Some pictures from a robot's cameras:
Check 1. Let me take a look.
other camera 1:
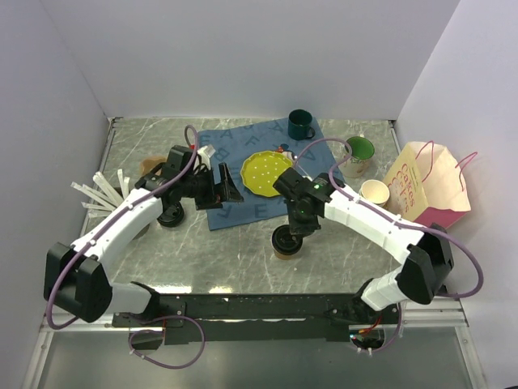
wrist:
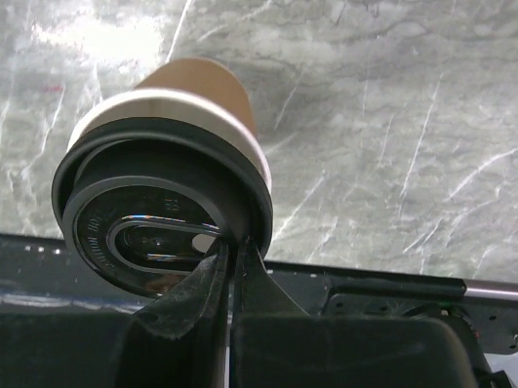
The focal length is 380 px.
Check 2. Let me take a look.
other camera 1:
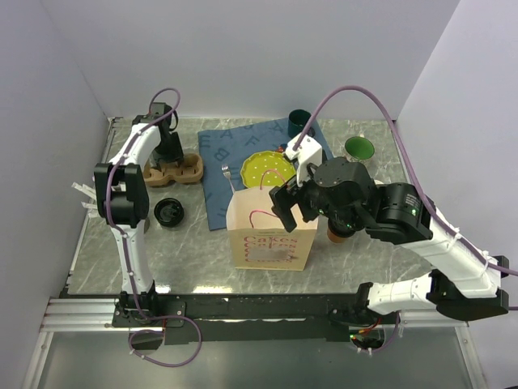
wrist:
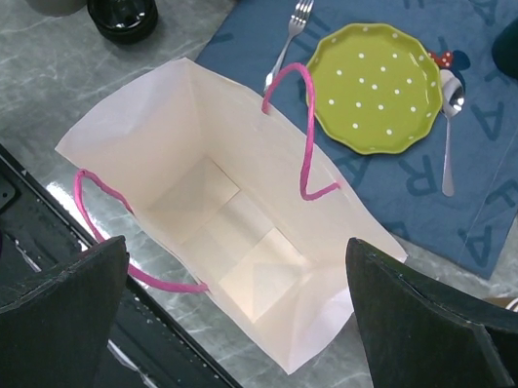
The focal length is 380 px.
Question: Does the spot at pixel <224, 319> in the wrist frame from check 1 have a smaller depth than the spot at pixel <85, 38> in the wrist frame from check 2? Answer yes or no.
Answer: Yes

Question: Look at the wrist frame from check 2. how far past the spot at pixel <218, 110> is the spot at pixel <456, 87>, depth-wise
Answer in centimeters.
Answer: 22.8 centimetres

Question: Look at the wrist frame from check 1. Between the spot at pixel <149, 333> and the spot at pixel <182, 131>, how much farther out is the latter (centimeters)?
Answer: 9.1 centimetres

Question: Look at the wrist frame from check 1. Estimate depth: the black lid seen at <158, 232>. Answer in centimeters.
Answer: 14.4 centimetres

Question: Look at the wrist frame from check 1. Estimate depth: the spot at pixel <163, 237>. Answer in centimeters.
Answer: 14.5 centimetres

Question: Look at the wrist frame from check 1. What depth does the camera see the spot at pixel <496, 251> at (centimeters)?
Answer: 31.3 centimetres

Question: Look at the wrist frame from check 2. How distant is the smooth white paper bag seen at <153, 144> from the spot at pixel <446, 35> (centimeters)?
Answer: 48.5 centimetres

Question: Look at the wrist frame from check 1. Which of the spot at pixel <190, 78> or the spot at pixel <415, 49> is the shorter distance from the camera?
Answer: The spot at pixel <190, 78>

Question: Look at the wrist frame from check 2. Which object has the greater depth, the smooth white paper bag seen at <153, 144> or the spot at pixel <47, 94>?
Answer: The spot at pixel <47, 94>

